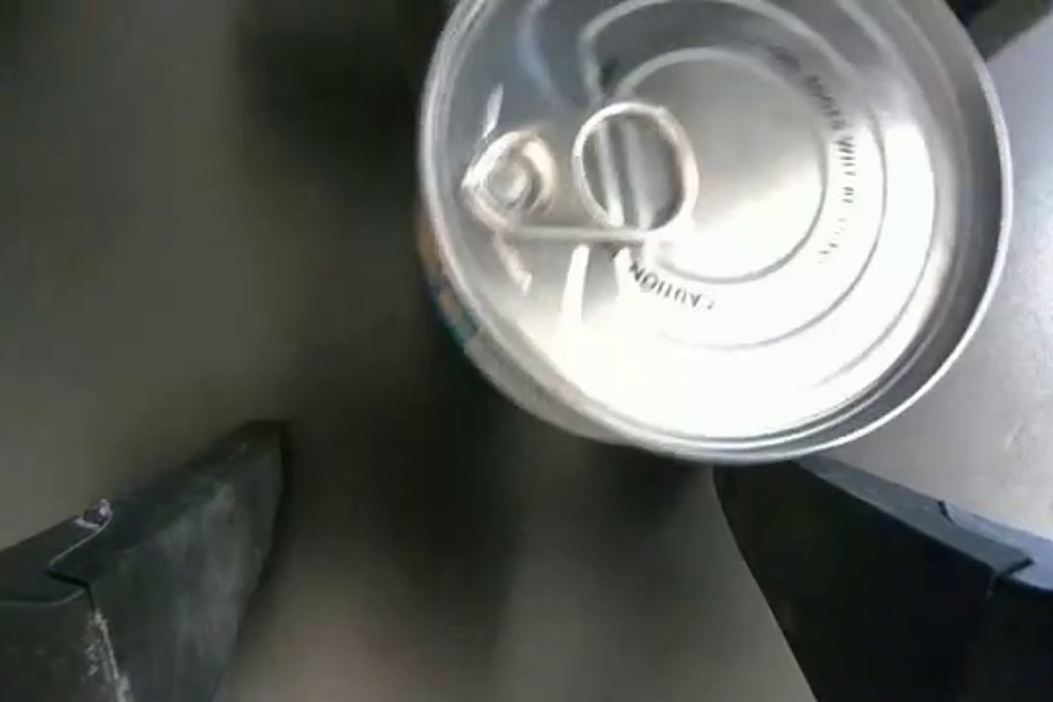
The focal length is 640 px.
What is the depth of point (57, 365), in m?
0.113
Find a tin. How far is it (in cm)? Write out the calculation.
Location: (712, 215)
Opposite edges: (424, 232), (1009, 232)
Apparent size = 1009 - 424 = 585 px
Actual size ≈ 7.8 cm
Depth = focal length * actual size / apparent size = 640 * 7.8 / 585 = 8.5 cm
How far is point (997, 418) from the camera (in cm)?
12.5
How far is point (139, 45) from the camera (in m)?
0.121
